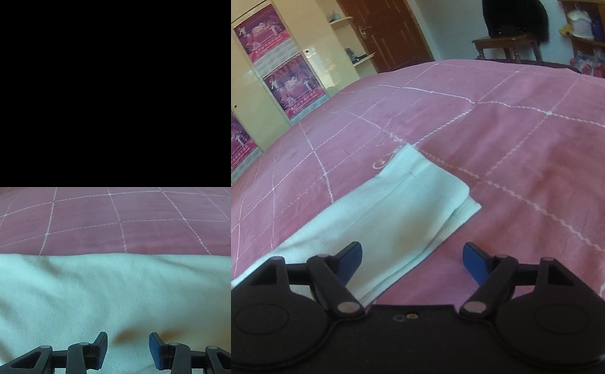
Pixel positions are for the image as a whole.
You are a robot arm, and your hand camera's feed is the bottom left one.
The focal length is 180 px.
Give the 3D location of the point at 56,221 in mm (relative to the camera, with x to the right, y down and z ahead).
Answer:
(-131, -133, 364)

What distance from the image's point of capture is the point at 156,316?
198 mm

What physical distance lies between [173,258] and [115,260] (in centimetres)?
8.8

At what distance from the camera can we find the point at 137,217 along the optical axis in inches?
14.08

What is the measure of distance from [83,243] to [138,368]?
22.5 centimetres

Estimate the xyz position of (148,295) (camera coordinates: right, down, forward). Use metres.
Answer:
(0.042, 0.019, 0.219)

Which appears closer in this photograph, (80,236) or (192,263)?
(192,263)

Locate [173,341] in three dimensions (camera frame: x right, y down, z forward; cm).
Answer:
(6.2, 6.6, 17.6)

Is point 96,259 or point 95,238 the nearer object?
point 96,259

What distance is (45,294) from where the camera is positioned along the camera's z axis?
224mm

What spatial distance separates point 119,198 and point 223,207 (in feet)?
0.996

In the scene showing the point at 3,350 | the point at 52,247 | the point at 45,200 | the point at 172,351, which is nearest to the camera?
the point at 172,351

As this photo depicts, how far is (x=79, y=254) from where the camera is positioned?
288mm

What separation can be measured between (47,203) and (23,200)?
0.391ft

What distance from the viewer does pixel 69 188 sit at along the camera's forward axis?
0.483m

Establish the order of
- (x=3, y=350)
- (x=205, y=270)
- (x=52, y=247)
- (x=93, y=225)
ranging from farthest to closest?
(x=93, y=225) > (x=52, y=247) > (x=205, y=270) > (x=3, y=350)

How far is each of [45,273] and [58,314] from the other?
73mm

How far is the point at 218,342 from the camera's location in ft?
0.548

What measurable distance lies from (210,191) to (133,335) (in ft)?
1.920

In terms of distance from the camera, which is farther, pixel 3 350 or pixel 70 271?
pixel 70 271

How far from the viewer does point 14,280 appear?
24.2cm

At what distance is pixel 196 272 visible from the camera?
243mm

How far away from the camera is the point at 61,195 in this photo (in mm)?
451
